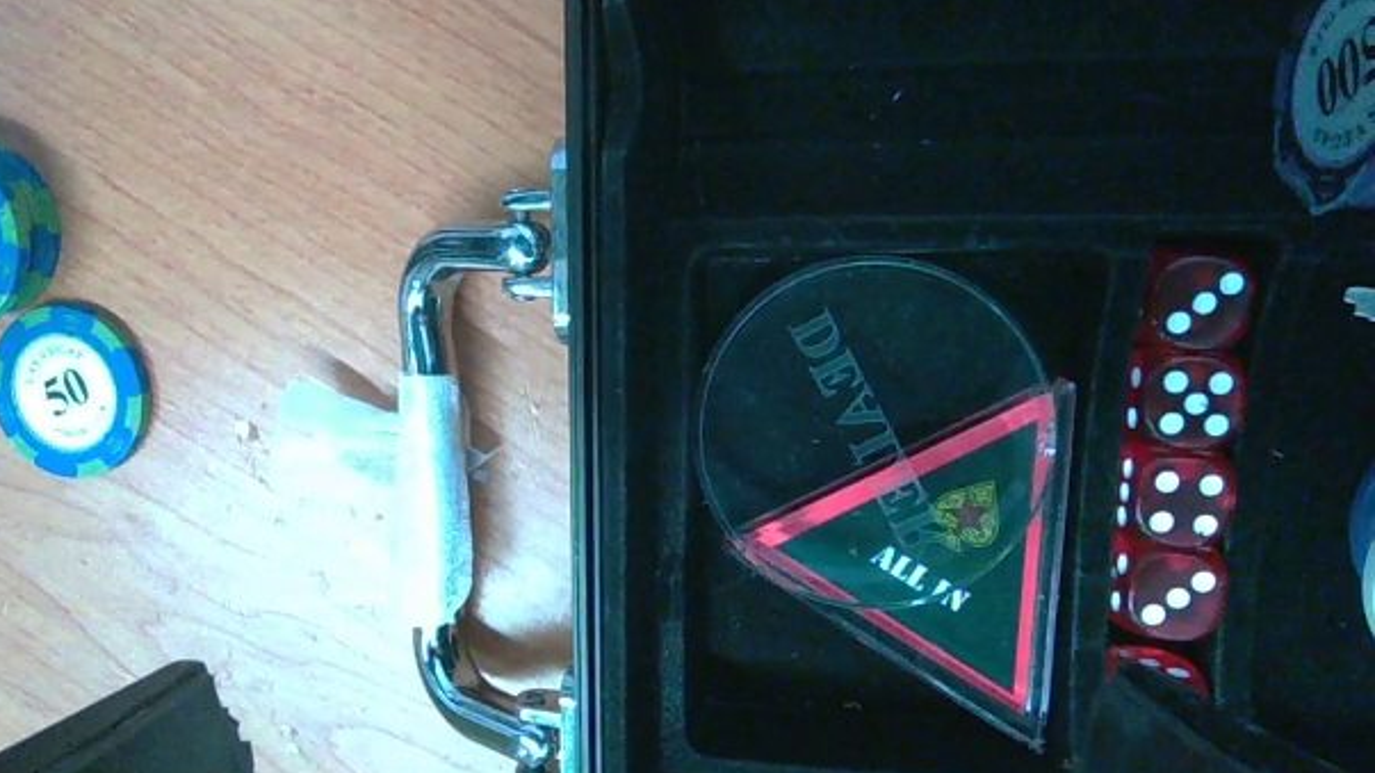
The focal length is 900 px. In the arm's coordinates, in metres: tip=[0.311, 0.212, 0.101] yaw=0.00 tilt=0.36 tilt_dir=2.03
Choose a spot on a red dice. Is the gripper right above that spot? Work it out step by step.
Red dice: at (1200, 304)
Where the gripper would land: (722, 527)
Gap right in the image ≈ 0.076 m
Gap up in the image ≈ 0.042 m
Image right, in the arm's axes = (cos(yaw), sin(yaw)) = (cos(0.00), sin(0.00)) = (1.000, 0.000)
Image up, in the arm's axes = (-sin(yaw), cos(yaw)) = (0.000, 1.000)
Move = gap right * image right + gap up * image up = 0.076 * (1.000, 0.000) + 0.042 * (0.000, 1.000) = (0.076, 0.042) m
New position = tip + move = (0.311, 0.212) + (0.076, 0.042) = (0.387, 0.254) m
Distance to move = sqrt(0.076^2 + 0.042^2) = 0.087 m
Lined up (within 0.02 m)? 0.087 >= 0.02, so no
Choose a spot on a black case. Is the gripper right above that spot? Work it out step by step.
Black case: at (993, 64)
Where the gripper would land: (722, 527)
Gap right in the image ≈ 0.045 m
Gap up in the image ≈ 0.083 m
Image right, in the arm's axes = (cos(yaw), sin(yaw)) = (cos(0.00), sin(0.00)) = (1.000, 0.000)
Image up, in the arm's axes = (-sin(yaw), cos(yaw)) = (0.000, 1.000)
Move = gap right * image right + gap up * image up = 0.045 * (1.000, 0.000) + 0.083 * (0.000, 1.000) = (0.045, 0.083) m
New position = tip + move = (0.311, 0.212) + (0.045, 0.083) = (0.356, 0.295) m
Distance to move = sqrt(0.045^2 + 0.083^2) = 0.094 m
Lined up (within 0.02 m)? 0.094 >= 0.02, so no
